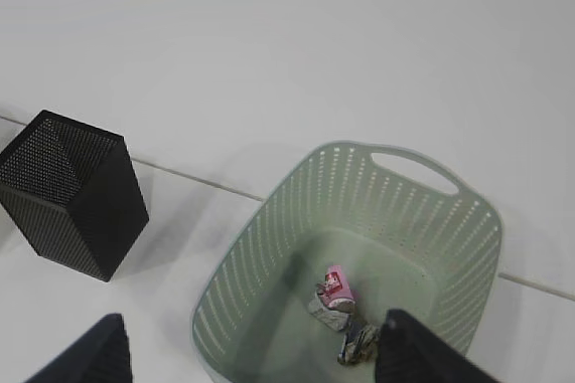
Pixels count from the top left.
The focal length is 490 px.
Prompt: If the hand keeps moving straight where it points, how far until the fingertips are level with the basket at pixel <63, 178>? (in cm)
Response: 31.1

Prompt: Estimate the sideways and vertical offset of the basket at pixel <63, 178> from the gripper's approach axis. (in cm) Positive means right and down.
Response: [-15.5, 7.0]

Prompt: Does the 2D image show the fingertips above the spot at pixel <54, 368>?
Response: yes

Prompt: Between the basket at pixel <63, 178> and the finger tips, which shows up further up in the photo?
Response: the basket at pixel <63, 178>

